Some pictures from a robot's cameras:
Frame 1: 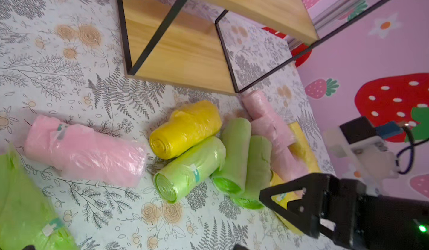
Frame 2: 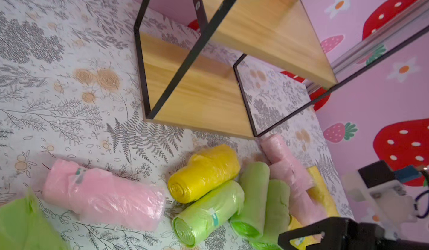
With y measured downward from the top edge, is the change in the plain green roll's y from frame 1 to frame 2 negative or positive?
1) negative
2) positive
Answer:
2) positive
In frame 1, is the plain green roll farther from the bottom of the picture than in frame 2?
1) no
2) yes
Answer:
2) yes
